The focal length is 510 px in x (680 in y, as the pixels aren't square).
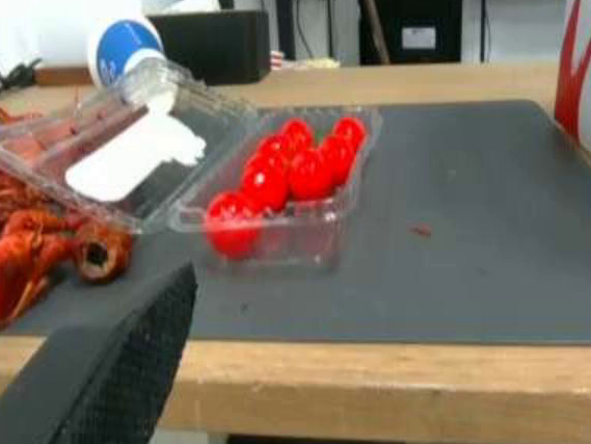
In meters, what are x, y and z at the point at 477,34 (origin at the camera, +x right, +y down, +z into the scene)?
(0.954, -0.735, 2.595)

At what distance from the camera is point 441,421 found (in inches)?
7.80

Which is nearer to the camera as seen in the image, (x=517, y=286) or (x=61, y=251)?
(x=517, y=286)

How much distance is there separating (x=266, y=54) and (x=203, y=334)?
60.6 cm

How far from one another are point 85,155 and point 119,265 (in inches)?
3.12

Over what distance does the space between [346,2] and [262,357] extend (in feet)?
7.669

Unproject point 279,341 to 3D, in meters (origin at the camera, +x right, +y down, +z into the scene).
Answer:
(-0.007, 0.042, 0.236)

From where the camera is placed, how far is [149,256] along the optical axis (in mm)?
317

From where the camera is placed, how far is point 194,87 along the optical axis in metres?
0.463

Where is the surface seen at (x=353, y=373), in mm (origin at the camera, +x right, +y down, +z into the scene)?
(25, 48, 211)

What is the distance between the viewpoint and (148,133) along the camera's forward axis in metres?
0.393

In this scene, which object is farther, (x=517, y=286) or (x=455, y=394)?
(x=517, y=286)

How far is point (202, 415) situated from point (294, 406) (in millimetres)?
43

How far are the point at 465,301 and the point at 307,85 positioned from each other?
0.519 metres

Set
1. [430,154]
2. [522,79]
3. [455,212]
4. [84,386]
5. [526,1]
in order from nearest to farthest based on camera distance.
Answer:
[84,386]
[455,212]
[430,154]
[522,79]
[526,1]

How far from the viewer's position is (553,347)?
204 mm

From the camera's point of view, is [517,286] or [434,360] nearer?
[434,360]

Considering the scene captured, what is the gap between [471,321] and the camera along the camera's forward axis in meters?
0.227

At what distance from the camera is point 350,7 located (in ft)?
8.131

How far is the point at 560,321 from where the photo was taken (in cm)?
21.7

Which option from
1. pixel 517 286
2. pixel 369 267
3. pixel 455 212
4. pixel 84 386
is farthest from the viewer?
pixel 455 212

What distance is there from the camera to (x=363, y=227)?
12.69 inches

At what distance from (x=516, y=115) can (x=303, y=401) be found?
1.288 ft
